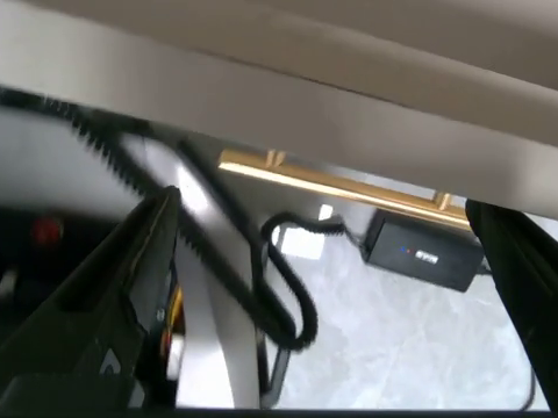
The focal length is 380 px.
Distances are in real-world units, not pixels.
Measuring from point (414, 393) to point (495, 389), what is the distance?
0.191 meters

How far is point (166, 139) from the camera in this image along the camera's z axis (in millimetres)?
407

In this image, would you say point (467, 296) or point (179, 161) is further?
point (467, 296)

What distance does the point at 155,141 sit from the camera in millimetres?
409

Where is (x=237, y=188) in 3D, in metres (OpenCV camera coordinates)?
(-0.072, -0.036, 0.668)

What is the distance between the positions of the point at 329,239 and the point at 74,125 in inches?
18.13

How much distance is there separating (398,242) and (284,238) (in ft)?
0.693

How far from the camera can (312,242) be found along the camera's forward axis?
71.8cm

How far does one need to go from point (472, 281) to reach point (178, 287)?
58.8cm

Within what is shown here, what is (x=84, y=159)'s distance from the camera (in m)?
0.422

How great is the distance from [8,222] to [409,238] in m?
0.601

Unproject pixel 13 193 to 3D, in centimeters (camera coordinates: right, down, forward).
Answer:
(-30.0, -1.8, 43.9)

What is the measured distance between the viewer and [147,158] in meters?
0.413

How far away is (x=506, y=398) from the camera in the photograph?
866 millimetres

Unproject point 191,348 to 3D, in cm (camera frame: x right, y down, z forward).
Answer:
(-10.8, 17.2, 47.1)

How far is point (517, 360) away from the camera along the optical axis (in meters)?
0.814

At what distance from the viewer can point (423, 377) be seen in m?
0.847

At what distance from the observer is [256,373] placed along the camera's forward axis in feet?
1.634

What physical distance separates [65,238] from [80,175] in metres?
0.082

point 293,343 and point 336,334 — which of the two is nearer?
point 293,343

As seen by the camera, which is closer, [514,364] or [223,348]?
[223,348]
